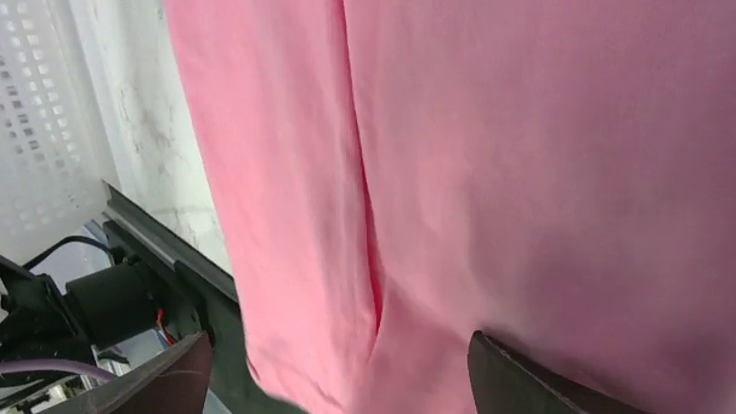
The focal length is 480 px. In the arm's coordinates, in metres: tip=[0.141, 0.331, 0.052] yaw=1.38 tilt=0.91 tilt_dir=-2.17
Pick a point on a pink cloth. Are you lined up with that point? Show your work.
Pink cloth: at (440, 163)
Where the gripper would land if lowered vertically: (397, 313)
Error right in the picture ≈ 0.009 m
Error up in the picture ≈ 0.054 m
Picture right, in the arm's axes = (cos(yaw), sin(yaw)) = (cos(1.38), sin(1.38)) = (0.190, 0.982)
Picture up, in the arm's axes = (-sin(yaw), cos(yaw)) = (-0.982, 0.190)
Move = error right × picture right + error up × picture up = 0.009 × (0.190, 0.982) + 0.054 × (-0.982, 0.190) = (-0.051, 0.019) m
Goal = tip + move = (0.141, 0.331) + (-0.051, 0.019) = (0.090, 0.350) m
Distance to move = √((-0.051)² + 0.019²) = 0.054 m
Lined up (within 0.02 m)? 0.054 ≥ 0.02, so no
